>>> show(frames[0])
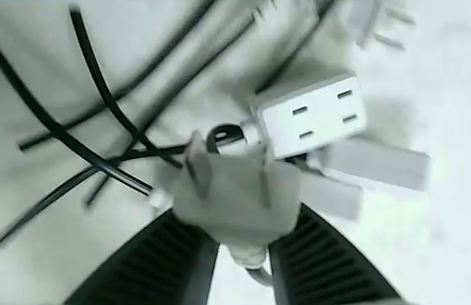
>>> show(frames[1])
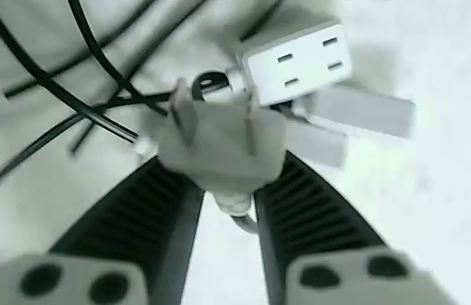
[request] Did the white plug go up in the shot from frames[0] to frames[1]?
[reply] yes
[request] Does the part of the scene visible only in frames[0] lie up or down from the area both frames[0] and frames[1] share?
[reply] up
